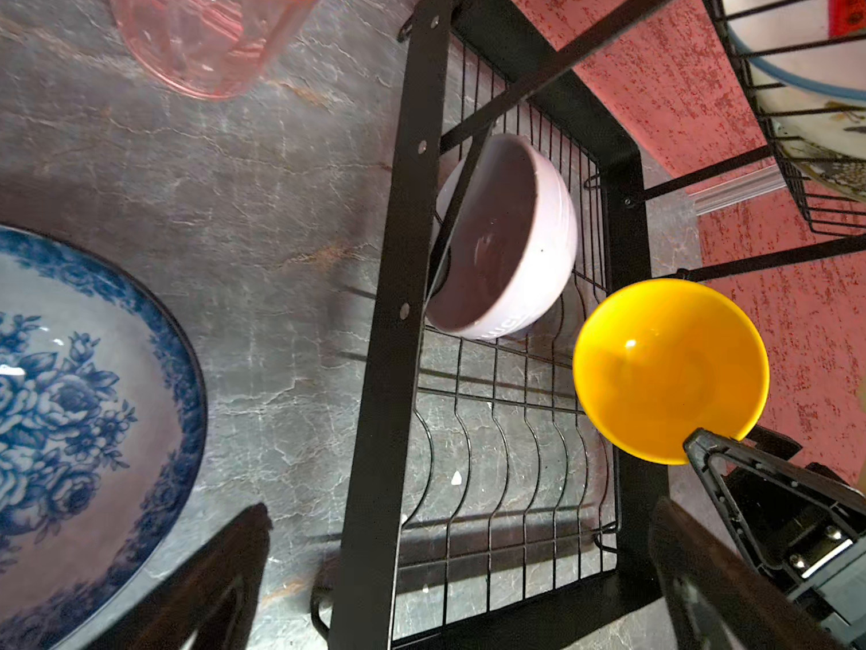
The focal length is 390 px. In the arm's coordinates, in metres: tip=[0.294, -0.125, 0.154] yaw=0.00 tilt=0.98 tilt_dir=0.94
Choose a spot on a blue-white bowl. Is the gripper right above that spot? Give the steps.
Blue-white bowl: pixel (32, 390)
Going straight down, the gripper lands at: (268, 472)
Error right in the picture: about -0.089 m
Error up in the picture: about 0.034 m
Picture right, in the arm's axes = (cos(yaw), sin(yaw)) = (cos(0.00), sin(0.00)) = (1.000, 0.000)
Picture up, in the arm's axes = (-sin(yaw), cos(yaw)) = (0.000, 1.000)
Move = error right * picture right + error up * picture up = -0.089 * (1.000, 0.000) + 0.034 * (0.000, 1.000) = (-0.089, 0.034) m
New position = tip + move = (0.294, -0.125) + (-0.089, 0.034) = (0.205, -0.091) m
Distance to move = sqrt((-0.089)^2 + 0.034^2) = 0.095 m
Lined up (within 0.02 m)? 0.095 >= 0.02, so no
